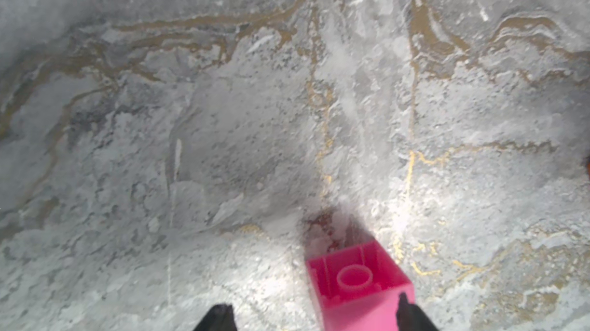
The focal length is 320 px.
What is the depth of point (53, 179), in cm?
10.7
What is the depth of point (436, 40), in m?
0.129
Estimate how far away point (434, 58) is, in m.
0.130
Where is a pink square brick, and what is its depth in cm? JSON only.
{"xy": [358, 280], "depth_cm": 11.4}
